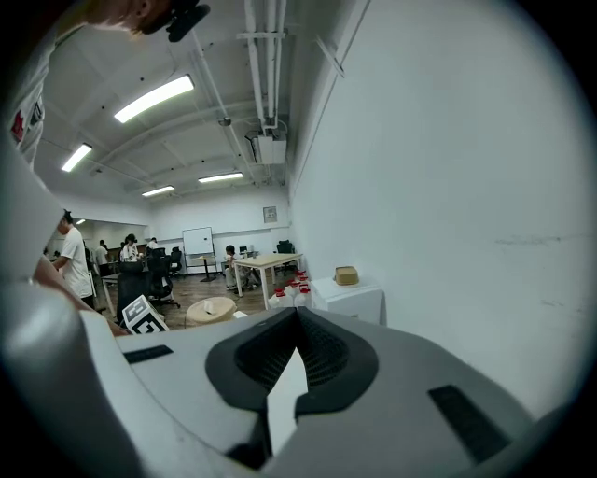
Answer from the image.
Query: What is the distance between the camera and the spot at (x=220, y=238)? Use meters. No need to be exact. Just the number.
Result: 4.5
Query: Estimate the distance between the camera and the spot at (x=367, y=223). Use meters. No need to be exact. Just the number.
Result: 0.7
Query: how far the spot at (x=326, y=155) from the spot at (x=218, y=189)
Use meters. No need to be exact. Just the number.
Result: 4.7
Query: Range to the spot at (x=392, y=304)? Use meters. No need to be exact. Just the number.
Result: 0.5
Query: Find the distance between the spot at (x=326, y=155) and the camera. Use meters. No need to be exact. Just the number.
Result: 1.1
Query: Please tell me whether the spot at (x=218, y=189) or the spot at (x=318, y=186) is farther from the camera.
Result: spot at (x=218, y=189)
